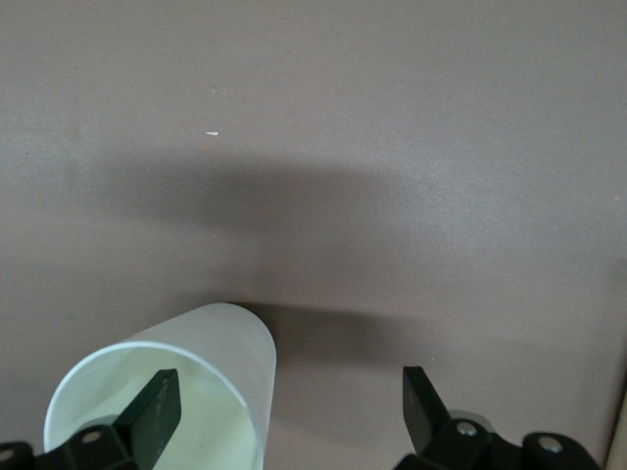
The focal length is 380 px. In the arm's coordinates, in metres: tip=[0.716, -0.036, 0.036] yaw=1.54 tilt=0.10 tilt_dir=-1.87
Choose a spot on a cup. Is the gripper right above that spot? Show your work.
Cup: pixel (211, 368)
Where the gripper would land: (301, 343)
Offset right in the image ≈ -0.020 m
Offset up in the image ≈ 0.021 m (measured in the arm's xy plane; from this camera angle, the point appears below the landing spot)
Image right, in the arm's axes = (cos(yaw), sin(yaw)) = (cos(1.54), sin(1.54)) = (0.031, 1.000)
Image up, in the arm's axes = (-sin(yaw), cos(yaw)) = (-1.000, 0.031)
Move = offset right × image right + offset up × image up = -0.020 × (0.031, 1.000) + 0.021 × (-1.000, 0.031) = (-0.022, -0.019) m
Goal = tip + move = (0.716, -0.036) + (-0.022, -0.019) = (0.694, -0.055) m
Distance to move = √((-0.022)² + (-0.019)²) = 0.029 m
Lined up (within 0.02 m)? 0.029 ≥ 0.02, so no
